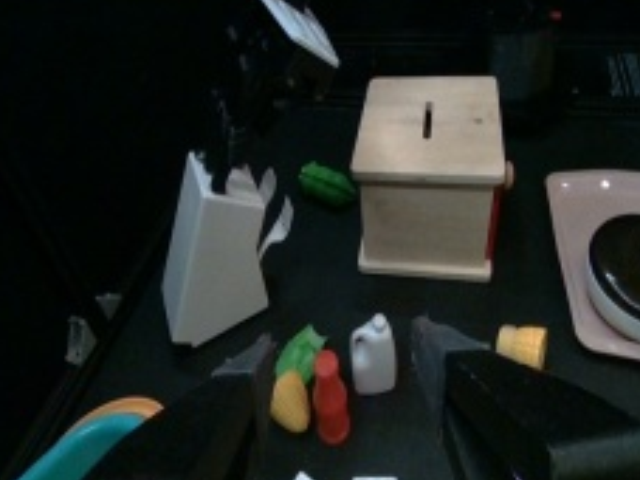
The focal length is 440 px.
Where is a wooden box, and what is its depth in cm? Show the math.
Location: (429, 165)
Edges: (356, 177), (503, 177)
Size in the image = 503 − 356 = 147 px
Physical size ≈ 14.4 cm
Depth = focal length × physical size / size in the image = 440 × 14.4 / 147 = 43.1 cm
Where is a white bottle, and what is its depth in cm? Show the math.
Location: (370, 345)
Edges: (350, 356), (393, 352)
Size in the image = √((393 − 350)² + (356 − 352)²) = 43 px
Physical size ≈ 3.9 cm
Depth = focal length × physical size / size in the image = 440 × 3.9 / 43 = 39.9 cm
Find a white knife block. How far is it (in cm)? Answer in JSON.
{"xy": [212, 283], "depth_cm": 46.2}
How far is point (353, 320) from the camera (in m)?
0.487
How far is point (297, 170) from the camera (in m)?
0.655
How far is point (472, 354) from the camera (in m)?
0.114
